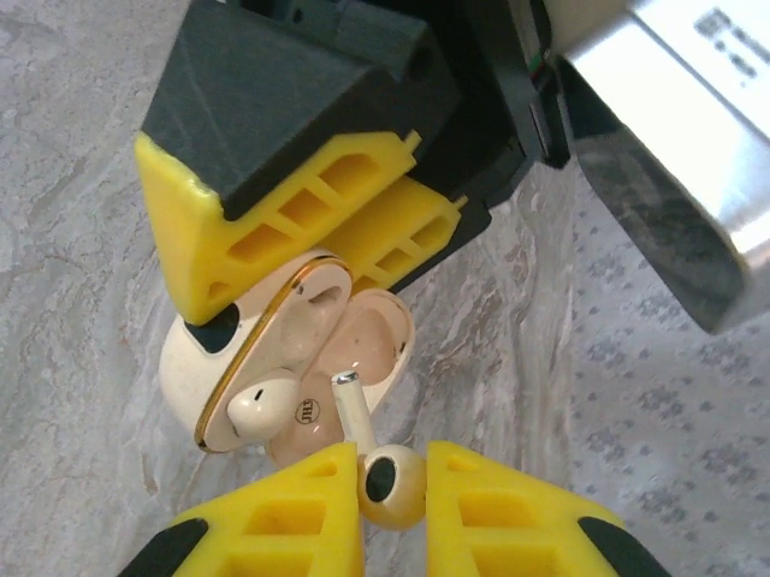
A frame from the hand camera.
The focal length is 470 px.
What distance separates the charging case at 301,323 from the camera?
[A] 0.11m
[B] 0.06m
A
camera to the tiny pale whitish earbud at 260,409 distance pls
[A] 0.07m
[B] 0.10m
B
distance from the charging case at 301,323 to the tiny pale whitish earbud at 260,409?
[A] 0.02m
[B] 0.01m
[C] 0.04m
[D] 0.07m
A
